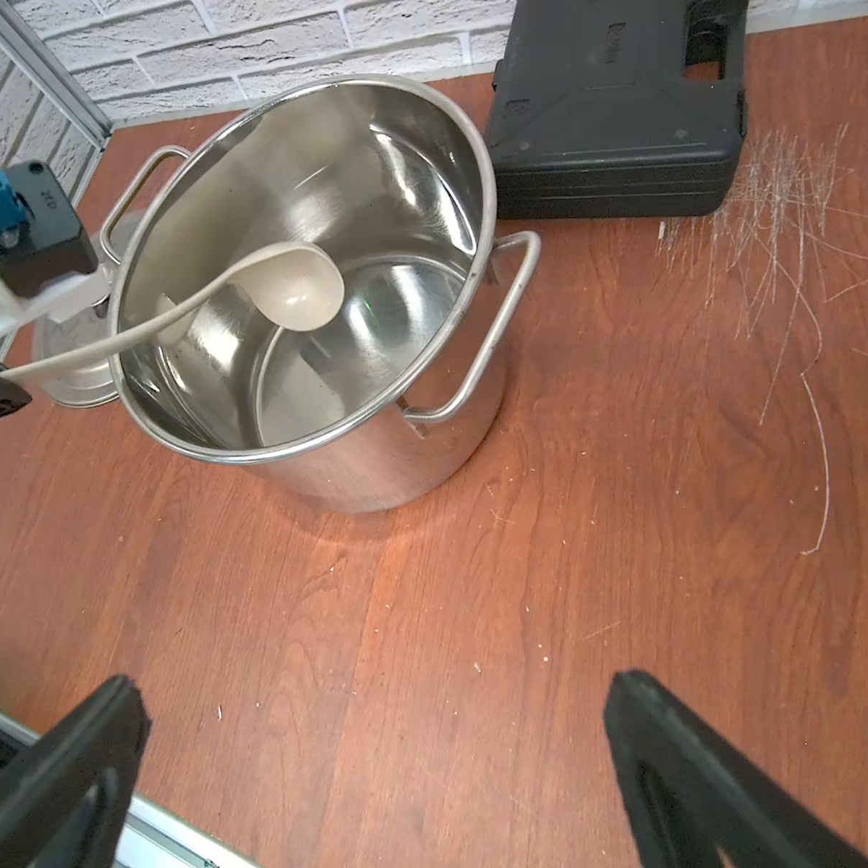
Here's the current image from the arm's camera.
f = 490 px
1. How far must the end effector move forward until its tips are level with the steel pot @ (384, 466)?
20 centimetres.
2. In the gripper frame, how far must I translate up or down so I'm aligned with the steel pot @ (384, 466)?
7 centimetres down.
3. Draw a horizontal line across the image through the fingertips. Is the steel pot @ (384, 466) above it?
Yes.
